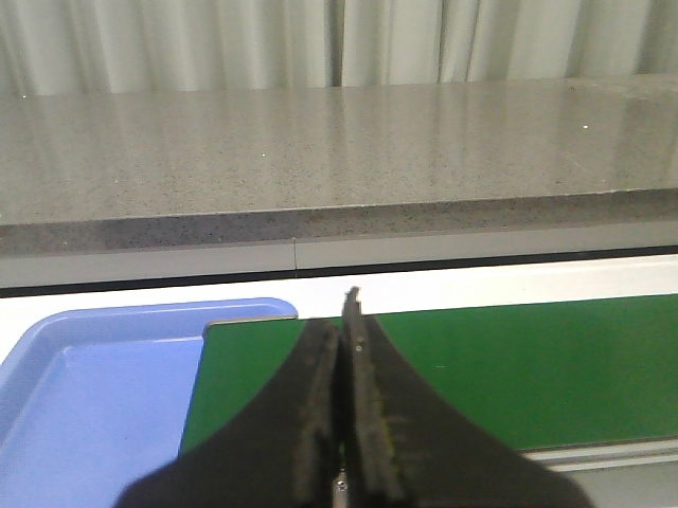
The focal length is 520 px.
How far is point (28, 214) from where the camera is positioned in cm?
58.7

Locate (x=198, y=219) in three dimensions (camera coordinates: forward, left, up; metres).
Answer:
(0.584, 0.159, 0.012)

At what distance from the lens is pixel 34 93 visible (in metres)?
1.099

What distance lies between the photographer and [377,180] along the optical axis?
0.668 m

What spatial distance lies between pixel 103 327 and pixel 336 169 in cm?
34.5

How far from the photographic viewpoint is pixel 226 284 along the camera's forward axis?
625 millimetres

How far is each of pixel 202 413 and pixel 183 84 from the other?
0.935 meters

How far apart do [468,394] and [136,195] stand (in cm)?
45.5

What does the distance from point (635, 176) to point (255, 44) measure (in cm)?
80.5

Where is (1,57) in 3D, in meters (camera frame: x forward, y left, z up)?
(1.079, 0.698, 0.357)

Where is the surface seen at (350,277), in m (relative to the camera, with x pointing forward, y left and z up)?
(0.628, -0.012, -0.057)

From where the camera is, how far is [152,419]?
438 millimetres

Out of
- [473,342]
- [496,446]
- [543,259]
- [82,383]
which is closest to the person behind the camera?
[496,446]

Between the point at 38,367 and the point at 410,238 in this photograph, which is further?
the point at 410,238

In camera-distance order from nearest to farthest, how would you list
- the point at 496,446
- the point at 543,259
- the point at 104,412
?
the point at 496,446 < the point at 104,412 < the point at 543,259

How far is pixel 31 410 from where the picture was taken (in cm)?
45.0

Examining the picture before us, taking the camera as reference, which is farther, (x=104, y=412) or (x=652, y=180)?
(x=652, y=180)

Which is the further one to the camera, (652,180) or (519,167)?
(519,167)

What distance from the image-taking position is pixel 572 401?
0.359 meters

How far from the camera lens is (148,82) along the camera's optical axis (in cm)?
113.3

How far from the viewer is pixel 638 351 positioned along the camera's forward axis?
0.399 metres

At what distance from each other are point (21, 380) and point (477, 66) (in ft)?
3.654

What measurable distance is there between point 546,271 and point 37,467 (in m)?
0.551
